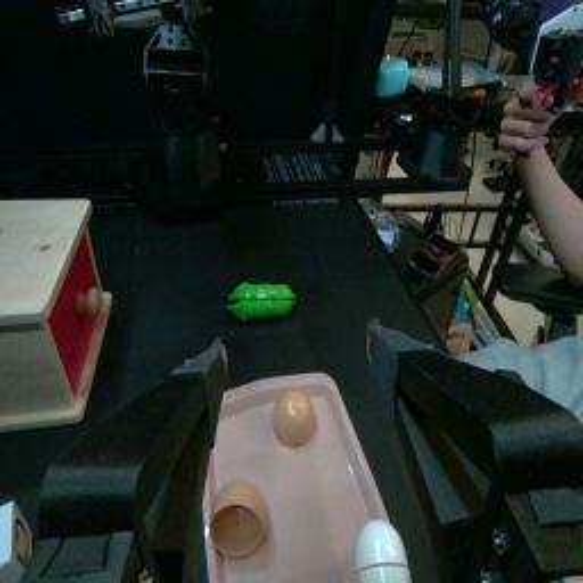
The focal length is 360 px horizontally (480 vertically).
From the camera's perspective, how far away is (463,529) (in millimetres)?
101

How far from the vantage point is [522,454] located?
0.073m

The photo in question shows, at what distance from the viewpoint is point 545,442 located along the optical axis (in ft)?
0.241

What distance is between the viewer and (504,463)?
2.84 inches

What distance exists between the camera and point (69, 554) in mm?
68

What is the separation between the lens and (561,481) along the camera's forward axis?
0.073m

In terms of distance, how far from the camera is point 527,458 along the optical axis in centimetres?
7.3
